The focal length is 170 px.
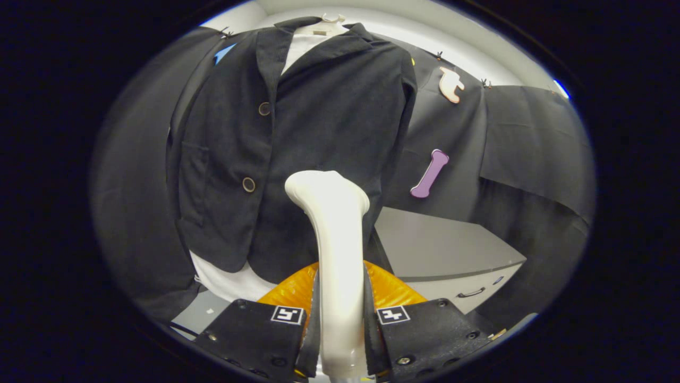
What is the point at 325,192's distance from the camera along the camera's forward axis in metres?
0.143

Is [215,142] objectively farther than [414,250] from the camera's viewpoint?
No

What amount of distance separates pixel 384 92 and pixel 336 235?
255 mm

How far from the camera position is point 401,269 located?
0.712ft

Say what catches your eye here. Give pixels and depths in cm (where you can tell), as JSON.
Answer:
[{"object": "grey cabinet", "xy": [446, 244], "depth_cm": 32.4}, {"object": "booth wall", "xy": [531, 138]}, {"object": "dark handle", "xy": [471, 294]}, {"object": "black jacket", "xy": [319, 133], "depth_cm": 22.9}, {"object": "white steamer", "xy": [334, 239], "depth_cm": 12.2}]

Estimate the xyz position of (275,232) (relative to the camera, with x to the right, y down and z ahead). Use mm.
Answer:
(-108, 69, 247)

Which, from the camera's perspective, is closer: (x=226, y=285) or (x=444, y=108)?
(x=226, y=285)

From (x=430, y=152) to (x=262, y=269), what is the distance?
0.845 meters

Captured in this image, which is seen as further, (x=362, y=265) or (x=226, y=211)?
(x=226, y=211)

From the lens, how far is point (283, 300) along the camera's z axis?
76 mm

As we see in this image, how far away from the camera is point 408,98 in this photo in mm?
245

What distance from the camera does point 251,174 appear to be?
0.224m

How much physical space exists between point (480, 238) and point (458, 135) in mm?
646

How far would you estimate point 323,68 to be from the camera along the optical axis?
0.198 metres

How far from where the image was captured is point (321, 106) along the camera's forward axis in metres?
0.218

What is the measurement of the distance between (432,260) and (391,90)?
342 mm

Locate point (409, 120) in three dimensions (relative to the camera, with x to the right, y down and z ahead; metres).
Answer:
(0.119, -0.155, 0.273)

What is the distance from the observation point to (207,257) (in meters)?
0.217
